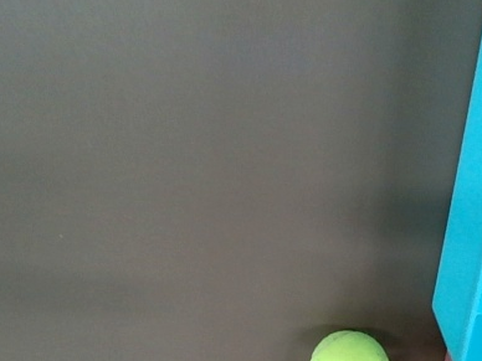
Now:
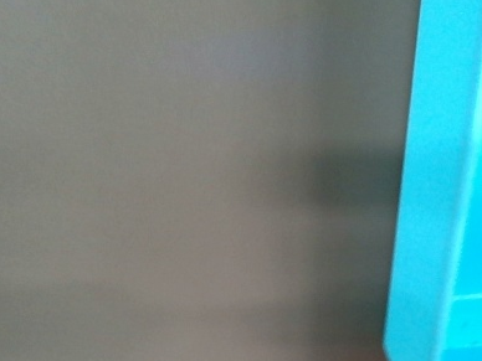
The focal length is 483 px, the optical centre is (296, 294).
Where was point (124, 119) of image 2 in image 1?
[250, 122]
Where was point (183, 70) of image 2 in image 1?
[295, 91]
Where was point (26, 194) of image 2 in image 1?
[175, 169]
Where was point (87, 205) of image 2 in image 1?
[214, 180]
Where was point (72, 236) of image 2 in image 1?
[200, 202]
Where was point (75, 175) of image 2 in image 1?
[210, 158]
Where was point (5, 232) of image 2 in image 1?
[155, 195]
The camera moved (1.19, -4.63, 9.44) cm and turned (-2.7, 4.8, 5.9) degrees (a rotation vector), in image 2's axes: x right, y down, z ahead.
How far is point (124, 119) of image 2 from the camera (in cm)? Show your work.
Match in image 1: (250, 122)
Lens distortion: small
Corrected for the turn = (250, 122) rotated by (2.7, -4.8, -5.9) degrees = (188, 101)
Shift in x = 188 - 124 = 64 px
Pixels from centre = 188 - 296 = -108 px
Depth = (focal length * move right - pixels from centre * move ahead) / shift = (483 * 1.19 - (-108) * 9.44) / 64 = (574.77 - (-1019.52)) / 64 = 1594.29 / 64 = 24.9 cm
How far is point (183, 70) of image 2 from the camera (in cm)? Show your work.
Match in image 1: (295, 91)
Lens distortion: small
Corrected for the turn = (295, 91) rotated by (2.7, -4.8, -5.9) degrees = (231, 66)
Shift in x = 231 - 183 = 48 px
Pixels from centre = 231 - 296 = -65 px
Depth = (focal length * move right - pixels from centre * move ahead) / shift = (483 * 1.19 - (-65) * 9.44) / 48 = (574.77 - (-613.6)) / 48 = 1188.37 / 48 = 24.8 cm
